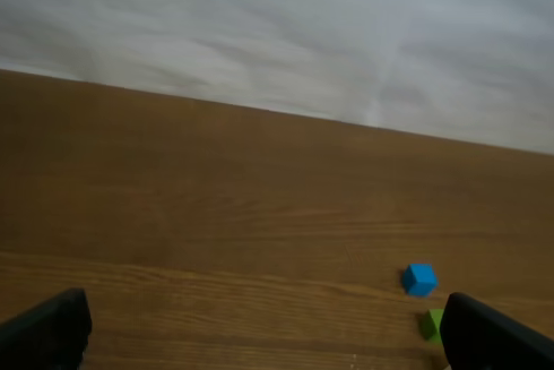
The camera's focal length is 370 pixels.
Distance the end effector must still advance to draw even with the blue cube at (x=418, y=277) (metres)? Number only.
0.267
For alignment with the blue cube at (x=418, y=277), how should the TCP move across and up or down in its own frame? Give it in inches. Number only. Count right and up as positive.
[6.5, -8.6]
